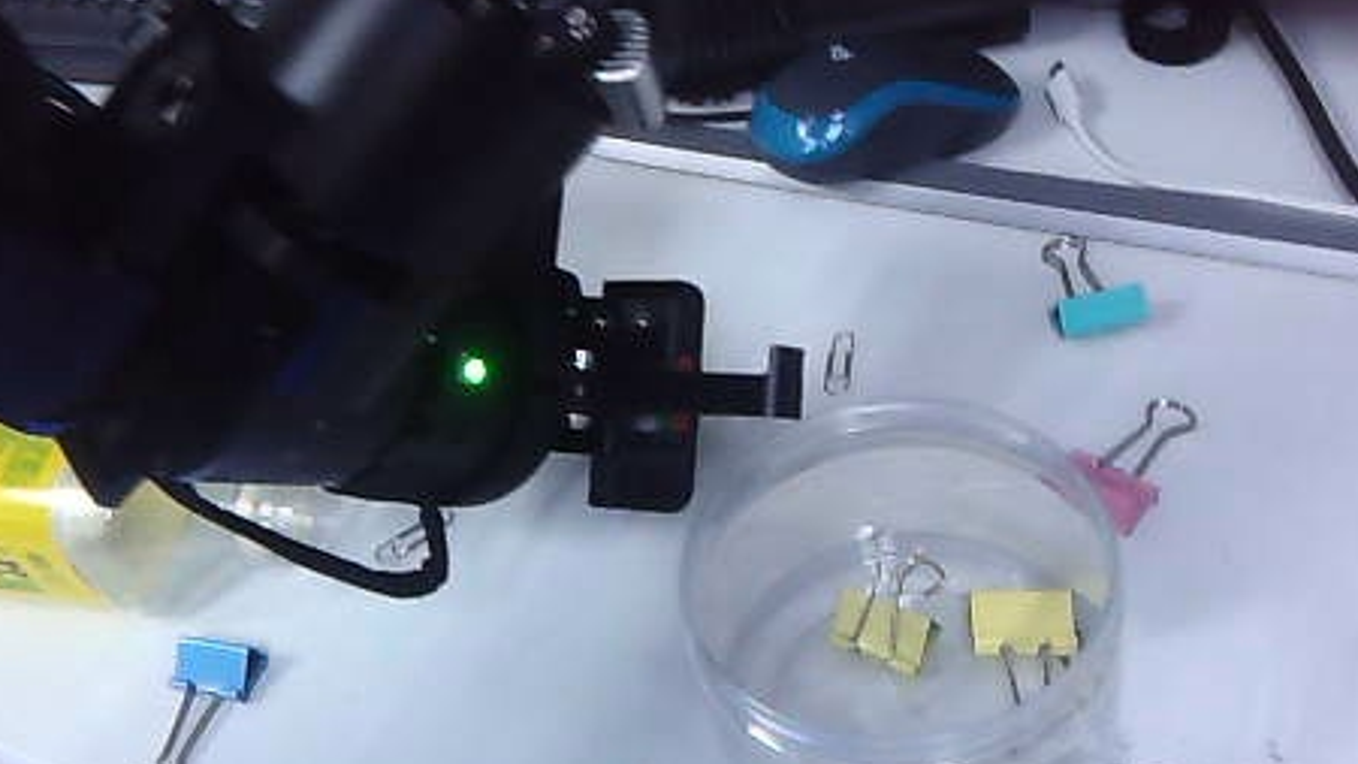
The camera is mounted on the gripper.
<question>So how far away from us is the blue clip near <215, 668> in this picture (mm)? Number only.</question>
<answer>409</answer>
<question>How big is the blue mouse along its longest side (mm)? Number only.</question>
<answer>94</answer>
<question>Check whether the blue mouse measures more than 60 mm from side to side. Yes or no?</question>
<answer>no</answer>
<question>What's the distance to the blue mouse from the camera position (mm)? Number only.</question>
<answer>468</answer>
